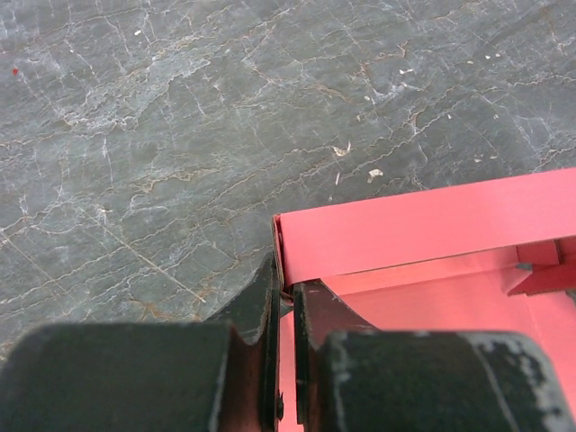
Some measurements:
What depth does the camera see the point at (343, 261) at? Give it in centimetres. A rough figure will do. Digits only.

11

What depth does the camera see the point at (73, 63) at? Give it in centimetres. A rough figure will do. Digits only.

23

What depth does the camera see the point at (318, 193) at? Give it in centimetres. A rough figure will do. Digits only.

21

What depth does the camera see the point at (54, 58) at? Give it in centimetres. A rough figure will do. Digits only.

23

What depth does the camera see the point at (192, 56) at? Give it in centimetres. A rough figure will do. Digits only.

23

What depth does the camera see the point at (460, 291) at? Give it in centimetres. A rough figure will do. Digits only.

18

